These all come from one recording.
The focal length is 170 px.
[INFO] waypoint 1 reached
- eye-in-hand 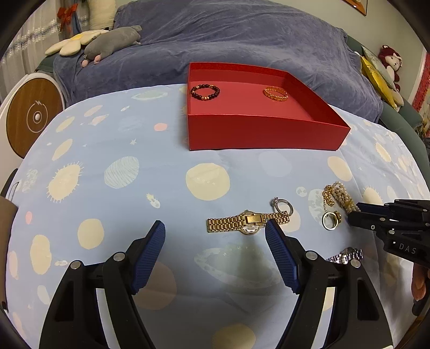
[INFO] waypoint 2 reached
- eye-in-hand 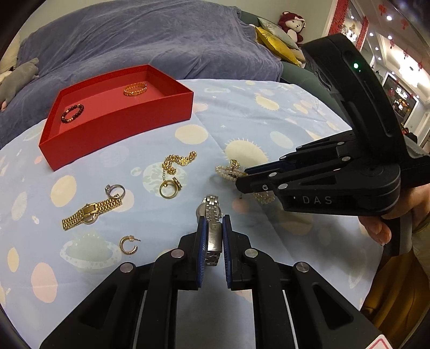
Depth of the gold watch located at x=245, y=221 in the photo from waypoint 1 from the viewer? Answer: about 144 mm
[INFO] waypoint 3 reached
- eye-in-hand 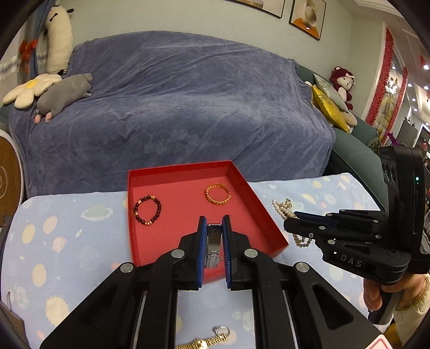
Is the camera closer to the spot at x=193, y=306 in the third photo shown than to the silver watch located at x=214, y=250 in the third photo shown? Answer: no
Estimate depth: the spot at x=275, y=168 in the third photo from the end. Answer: about 187 mm
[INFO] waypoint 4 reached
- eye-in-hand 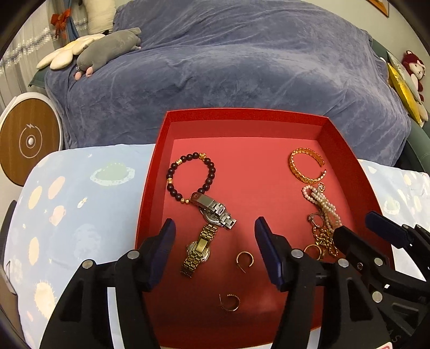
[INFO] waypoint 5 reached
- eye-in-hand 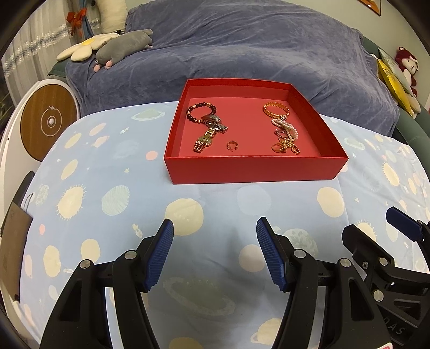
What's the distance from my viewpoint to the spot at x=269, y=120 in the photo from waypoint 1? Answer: about 169 mm
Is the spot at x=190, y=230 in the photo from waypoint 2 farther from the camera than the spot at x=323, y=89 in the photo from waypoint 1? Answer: no
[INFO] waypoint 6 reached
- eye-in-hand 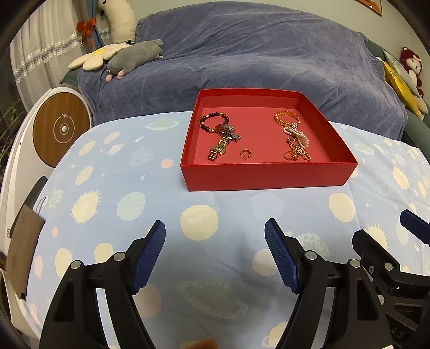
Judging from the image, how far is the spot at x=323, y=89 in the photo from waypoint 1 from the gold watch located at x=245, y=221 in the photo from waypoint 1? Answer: about 934 mm
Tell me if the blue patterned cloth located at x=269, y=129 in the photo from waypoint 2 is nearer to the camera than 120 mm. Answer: no
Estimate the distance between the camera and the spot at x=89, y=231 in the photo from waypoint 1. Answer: about 125 mm
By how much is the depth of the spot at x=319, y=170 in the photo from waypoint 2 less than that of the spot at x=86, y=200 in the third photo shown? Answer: 189 mm
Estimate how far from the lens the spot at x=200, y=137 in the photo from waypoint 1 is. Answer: about 179 mm
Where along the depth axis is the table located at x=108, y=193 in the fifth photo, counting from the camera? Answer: about 201 mm
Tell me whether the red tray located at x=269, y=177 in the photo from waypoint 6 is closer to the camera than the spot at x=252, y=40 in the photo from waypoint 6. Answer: yes
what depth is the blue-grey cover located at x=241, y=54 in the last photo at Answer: about 792 mm
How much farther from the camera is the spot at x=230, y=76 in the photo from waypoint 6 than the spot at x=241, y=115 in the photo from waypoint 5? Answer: 356 mm
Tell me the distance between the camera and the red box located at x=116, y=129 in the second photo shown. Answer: about 186 mm
